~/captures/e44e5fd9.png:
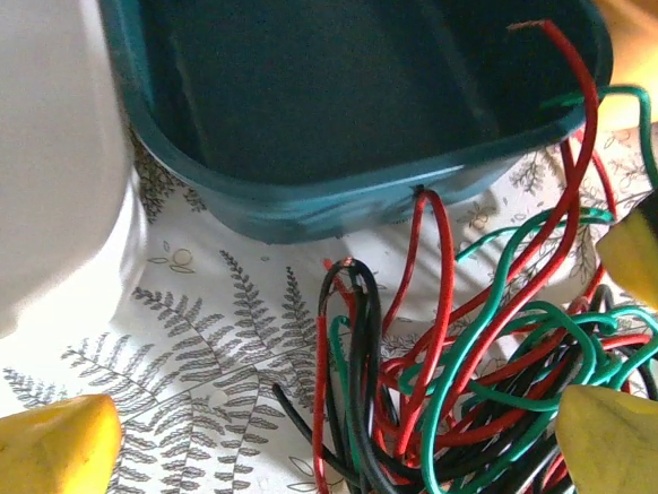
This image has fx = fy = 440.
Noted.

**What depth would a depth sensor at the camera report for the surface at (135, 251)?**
approx. 16.0 centimetres

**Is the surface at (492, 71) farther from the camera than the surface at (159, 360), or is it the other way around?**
the surface at (492, 71)

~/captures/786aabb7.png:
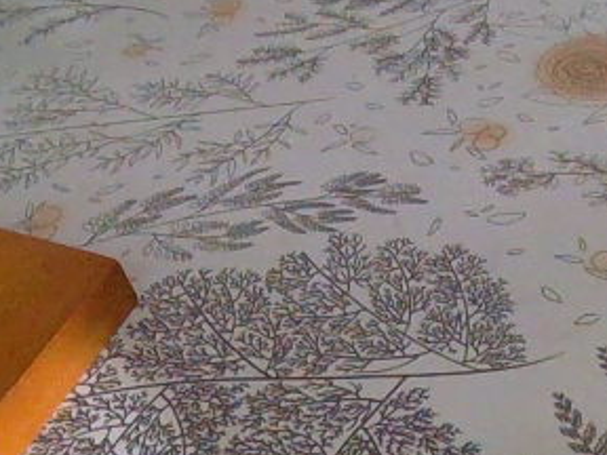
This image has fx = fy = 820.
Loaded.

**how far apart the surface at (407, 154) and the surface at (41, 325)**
approx. 12.3 centimetres

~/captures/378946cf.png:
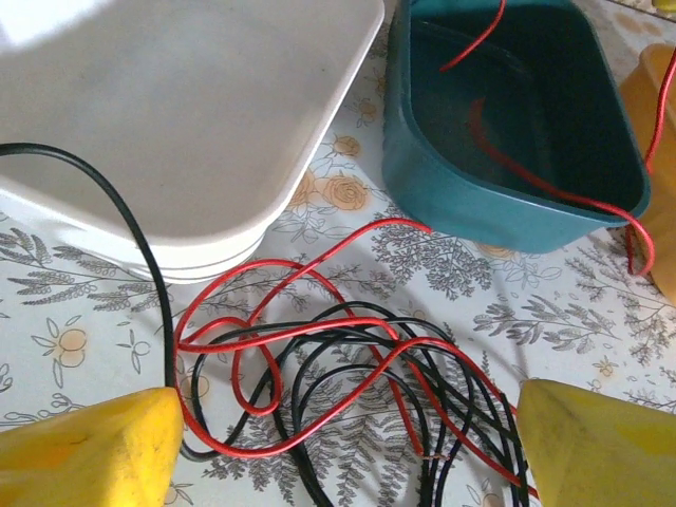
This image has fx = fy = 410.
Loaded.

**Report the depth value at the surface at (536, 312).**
approx. 26.2 centimetres

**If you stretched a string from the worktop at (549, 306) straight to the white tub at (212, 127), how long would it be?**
approx. 24.5 centimetres

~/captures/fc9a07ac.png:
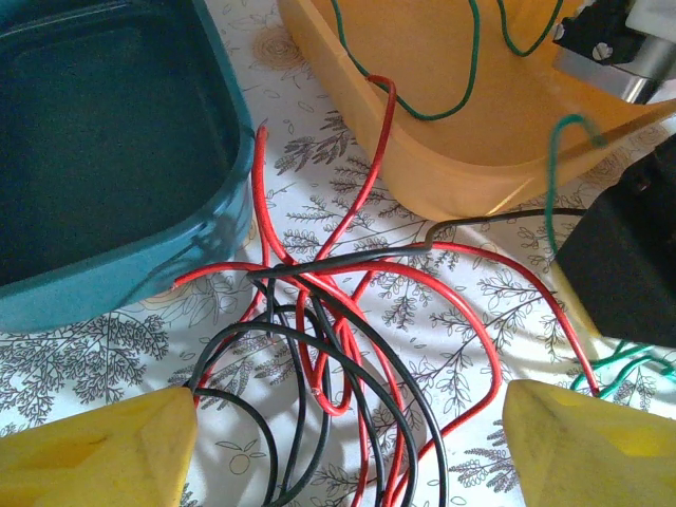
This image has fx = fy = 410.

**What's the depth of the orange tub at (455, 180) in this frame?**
approx. 16.6 centimetres

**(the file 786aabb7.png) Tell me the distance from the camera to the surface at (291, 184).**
approx. 26.5 centimetres

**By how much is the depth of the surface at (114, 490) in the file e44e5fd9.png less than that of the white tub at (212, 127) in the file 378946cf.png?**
10.7 centimetres

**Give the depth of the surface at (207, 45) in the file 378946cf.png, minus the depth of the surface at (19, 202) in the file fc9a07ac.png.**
6.3 centimetres

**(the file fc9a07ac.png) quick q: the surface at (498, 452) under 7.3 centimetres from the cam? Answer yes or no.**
no

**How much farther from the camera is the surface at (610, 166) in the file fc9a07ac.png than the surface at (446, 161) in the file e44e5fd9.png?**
11.7 centimetres

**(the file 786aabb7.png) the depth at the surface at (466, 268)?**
approx. 22.6 centimetres

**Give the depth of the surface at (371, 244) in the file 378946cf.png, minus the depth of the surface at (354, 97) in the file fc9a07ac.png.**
5.5 centimetres

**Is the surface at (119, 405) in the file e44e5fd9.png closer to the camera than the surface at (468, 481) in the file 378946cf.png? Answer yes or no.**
yes

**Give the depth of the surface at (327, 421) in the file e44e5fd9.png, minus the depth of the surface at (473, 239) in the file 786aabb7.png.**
-7.4 centimetres

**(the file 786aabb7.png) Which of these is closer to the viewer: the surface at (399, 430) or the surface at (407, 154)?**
the surface at (399, 430)

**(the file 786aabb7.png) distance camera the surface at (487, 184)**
approx. 24.9 centimetres

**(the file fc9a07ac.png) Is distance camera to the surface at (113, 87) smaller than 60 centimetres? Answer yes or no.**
yes

